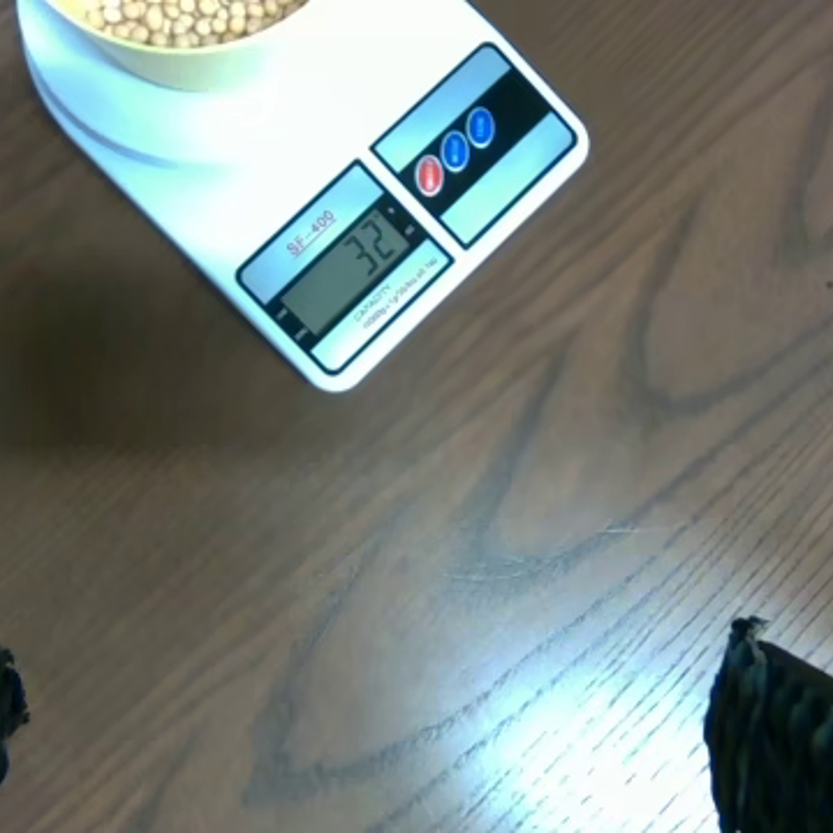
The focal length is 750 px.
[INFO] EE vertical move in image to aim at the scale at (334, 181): up
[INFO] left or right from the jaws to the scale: left
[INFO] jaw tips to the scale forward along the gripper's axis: 231 millimeters
